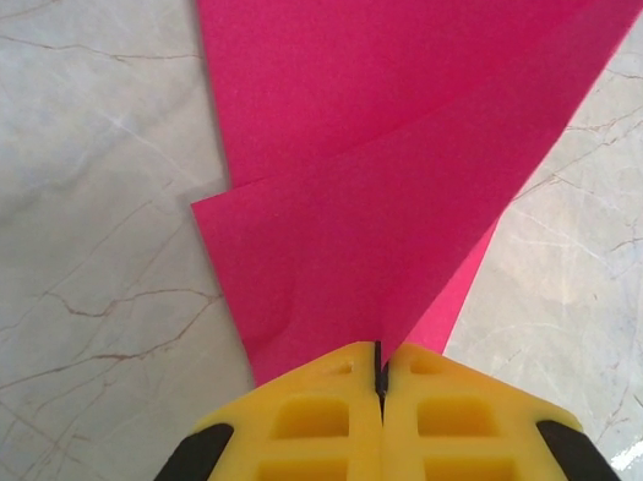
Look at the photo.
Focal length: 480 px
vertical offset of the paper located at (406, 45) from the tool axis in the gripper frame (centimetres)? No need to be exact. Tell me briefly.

Move the gripper 5 centimeters up.

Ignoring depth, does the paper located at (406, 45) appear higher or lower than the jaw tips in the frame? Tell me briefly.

In the frame, the paper located at (406, 45) appears higher than the jaw tips.

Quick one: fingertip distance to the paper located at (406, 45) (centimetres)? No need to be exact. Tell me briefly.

Roughly 8 centimeters.

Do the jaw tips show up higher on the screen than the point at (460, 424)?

Yes.

